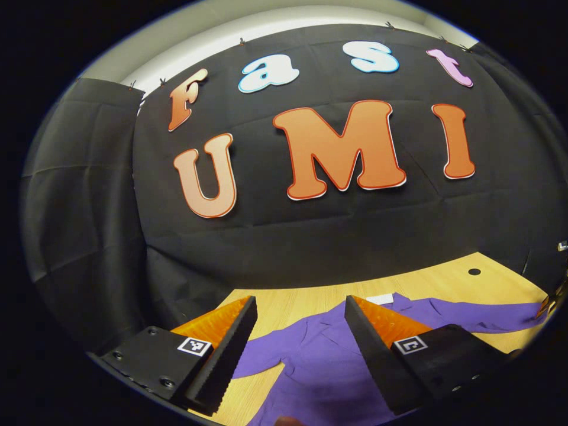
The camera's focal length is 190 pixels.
3D distance between the point at <250, 101> and the point at <404, 262> ... 855 millimetres.
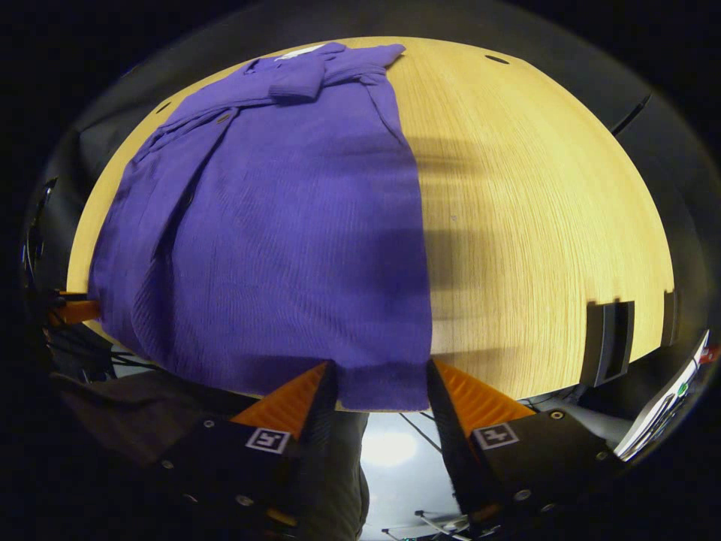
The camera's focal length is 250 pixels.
3D distance between the point at <500, 175> and the point at <396, 135> ... 90 millimetres.
